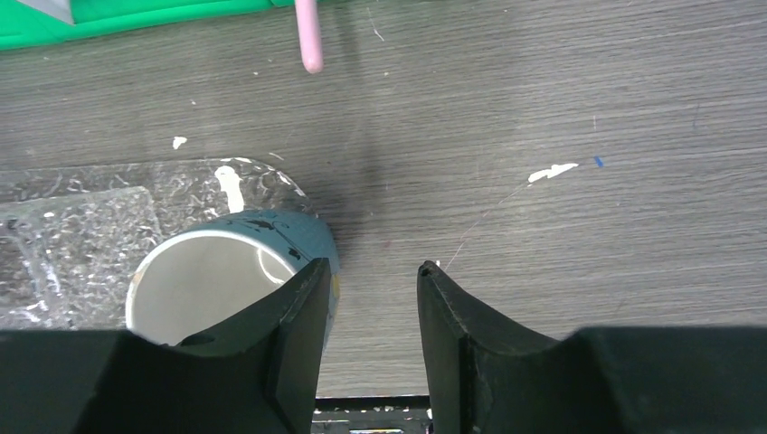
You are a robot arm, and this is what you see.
### How far is it, along the gripper's heading, from the fingertips to the blue mug? Answer in a sentence.
Moving straight along its axis, the tool tip reaches the level of the blue mug after 0.035 m.

### Is the robot's tool lined up with the blue mug, allowing 0.05 m of error? Answer yes or no.
no

